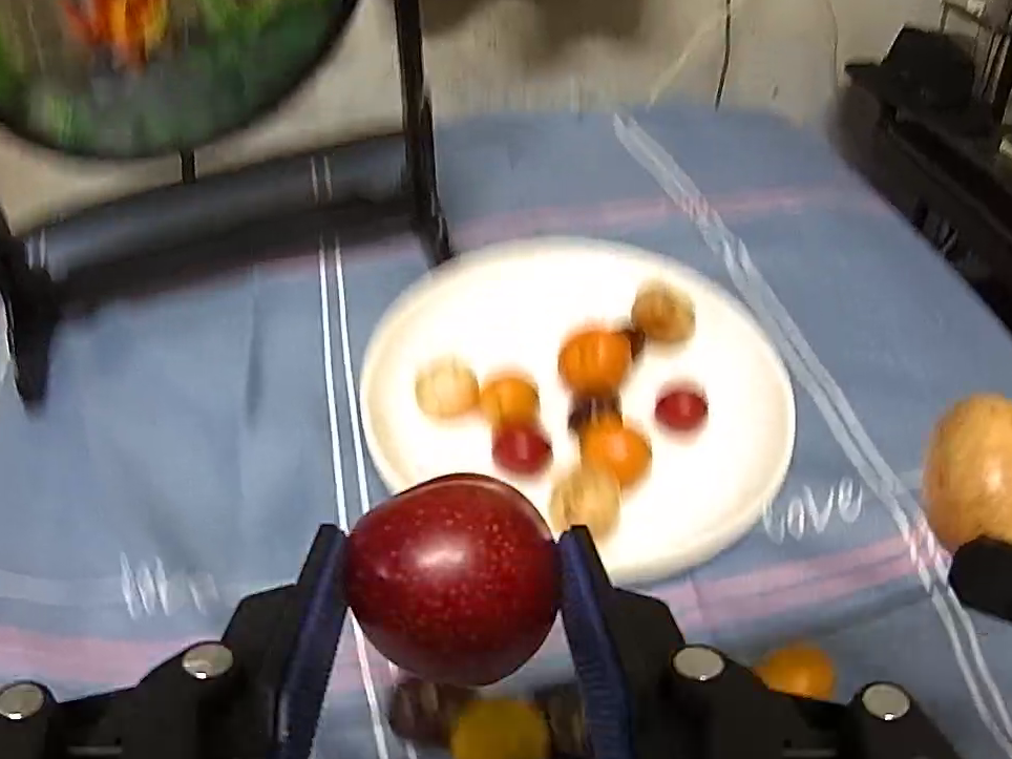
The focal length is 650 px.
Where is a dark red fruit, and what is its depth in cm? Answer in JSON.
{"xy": [452, 588], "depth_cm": 10.1}
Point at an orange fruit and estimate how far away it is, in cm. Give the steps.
Position in the image: (593, 360)
Opposite edges: (557, 361), (631, 361)
Size in pixels = 631 - 557 = 74 px
Actual size ≈ 4.4 cm
Depth = focal length * actual size / size in pixels = 650 * 4.4 / 74 = 38.6 cm
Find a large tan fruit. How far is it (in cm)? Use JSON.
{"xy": [995, 469], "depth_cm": 10.2}
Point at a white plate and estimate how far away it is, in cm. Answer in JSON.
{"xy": [505, 303], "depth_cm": 44.3}
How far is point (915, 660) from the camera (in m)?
0.254
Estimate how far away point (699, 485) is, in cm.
34.4
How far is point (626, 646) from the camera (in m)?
0.084
